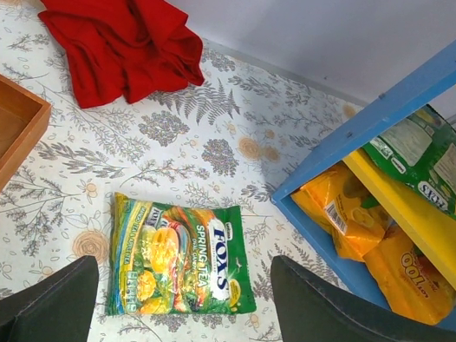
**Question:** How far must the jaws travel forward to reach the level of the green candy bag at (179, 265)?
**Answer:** 13.9 cm

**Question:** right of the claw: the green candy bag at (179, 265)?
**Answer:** No

